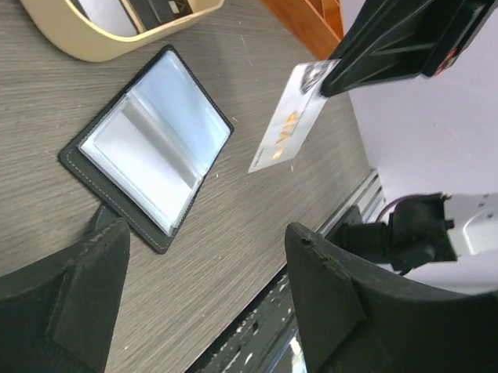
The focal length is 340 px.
To be level with the pale VIP card, the gripper must still advance 0.101 m.
In the left-right direction, the tan tray at (76, 36) is displaced from the claw by 0.079 m left.
Laterally, the pale VIP card lies away from the gripper tips by 0.062 m right.
Depth-wise, along the approach, the tan tray at (76, 36) lies in front of the fingers by 0.118 m.
